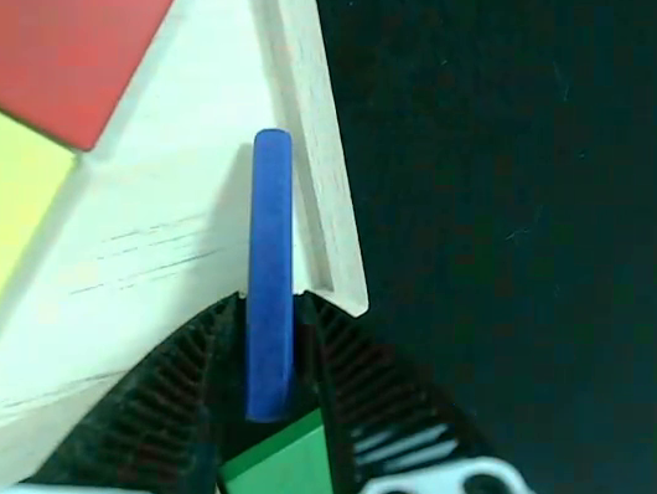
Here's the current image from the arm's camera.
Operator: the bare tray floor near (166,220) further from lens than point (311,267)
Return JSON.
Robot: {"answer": false}
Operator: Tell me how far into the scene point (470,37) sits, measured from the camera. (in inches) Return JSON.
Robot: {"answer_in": 6.8}
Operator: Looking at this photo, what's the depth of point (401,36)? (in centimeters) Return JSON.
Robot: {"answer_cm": 15.9}
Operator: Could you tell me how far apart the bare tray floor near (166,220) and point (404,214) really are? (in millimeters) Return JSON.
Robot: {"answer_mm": 75}
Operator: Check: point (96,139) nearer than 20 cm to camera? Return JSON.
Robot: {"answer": true}
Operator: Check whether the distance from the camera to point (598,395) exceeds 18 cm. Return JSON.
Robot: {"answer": true}
